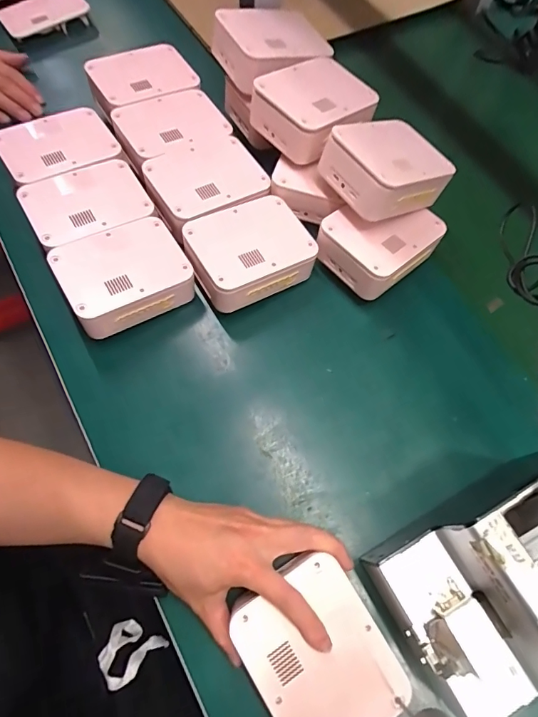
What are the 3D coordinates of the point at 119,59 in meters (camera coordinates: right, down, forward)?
(-0.196, -0.394, 0.577)

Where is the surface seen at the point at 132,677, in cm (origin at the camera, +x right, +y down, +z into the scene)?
(-13.1, 30.9, 41.8)

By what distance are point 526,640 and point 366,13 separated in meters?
0.866

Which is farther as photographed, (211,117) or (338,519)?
(211,117)

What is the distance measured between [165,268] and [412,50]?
0.629m

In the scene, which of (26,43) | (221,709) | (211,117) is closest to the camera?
(221,709)

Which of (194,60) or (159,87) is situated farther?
(194,60)

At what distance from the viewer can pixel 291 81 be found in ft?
1.609

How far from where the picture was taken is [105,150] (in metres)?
0.521

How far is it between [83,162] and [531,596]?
58.9 cm

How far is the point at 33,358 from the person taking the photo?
1276 millimetres

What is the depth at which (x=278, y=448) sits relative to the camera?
0.437 meters

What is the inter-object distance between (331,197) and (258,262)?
117 mm

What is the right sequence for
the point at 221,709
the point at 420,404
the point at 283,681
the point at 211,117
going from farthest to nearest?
the point at 211,117 → the point at 420,404 → the point at 221,709 → the point at 283,681

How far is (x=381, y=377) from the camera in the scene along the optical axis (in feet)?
1.540

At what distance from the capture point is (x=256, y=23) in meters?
0.507

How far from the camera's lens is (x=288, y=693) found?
0.312 meters

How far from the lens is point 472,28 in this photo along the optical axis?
2.420ft

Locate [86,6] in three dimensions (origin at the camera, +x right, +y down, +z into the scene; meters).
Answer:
(-0.285, -0.553, 0.691)

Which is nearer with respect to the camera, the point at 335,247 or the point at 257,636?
the point at 257,636

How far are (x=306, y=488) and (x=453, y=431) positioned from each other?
168 millimetres

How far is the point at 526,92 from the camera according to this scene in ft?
2.227

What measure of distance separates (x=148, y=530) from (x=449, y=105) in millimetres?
897
